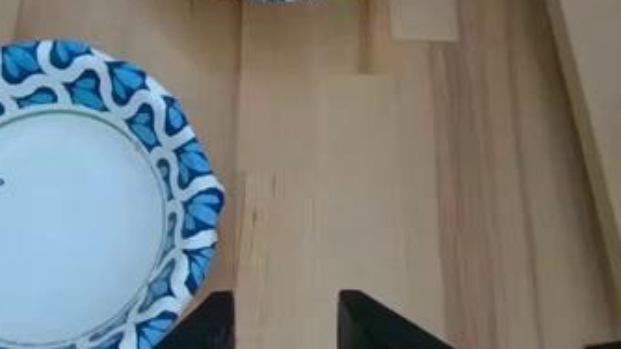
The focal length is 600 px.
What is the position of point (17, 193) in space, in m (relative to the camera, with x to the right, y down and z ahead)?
(-0.159, 0.010, 0.312)

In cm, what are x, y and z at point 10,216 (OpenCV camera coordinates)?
(-16.1, 2.2, 30.7)

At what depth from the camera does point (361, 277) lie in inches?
12.84

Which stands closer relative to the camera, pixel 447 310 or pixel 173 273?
pixel 173 273

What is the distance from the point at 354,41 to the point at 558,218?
156 mm

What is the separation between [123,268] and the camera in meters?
0.303

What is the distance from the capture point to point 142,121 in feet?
1.019

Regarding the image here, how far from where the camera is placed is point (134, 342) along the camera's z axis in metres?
0.254

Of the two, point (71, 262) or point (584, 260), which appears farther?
point (584, 260)

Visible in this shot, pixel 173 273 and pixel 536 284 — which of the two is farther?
pixel 536 284

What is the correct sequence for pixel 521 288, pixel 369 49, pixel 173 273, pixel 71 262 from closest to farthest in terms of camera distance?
1. pixel 173 273
2. pixel 71 262
3. pixel 521 288
4. pixel 369 49

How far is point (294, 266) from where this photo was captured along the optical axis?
12.71 inches

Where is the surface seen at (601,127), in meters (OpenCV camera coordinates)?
(0.146, -0.023, 0.326)

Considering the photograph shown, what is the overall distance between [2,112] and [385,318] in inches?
11.46

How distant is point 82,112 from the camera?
32.4cm

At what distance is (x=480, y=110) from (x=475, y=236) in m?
0.079

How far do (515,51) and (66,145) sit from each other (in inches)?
10.88

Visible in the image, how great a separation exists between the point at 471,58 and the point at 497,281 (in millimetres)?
138

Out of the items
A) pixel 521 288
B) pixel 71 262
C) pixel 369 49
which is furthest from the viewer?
pixel 369 49

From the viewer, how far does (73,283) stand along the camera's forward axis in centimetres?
29.8

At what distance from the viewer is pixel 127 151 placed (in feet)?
1.054

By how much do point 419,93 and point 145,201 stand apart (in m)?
0.174

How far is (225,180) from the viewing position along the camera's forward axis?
1.102 ft
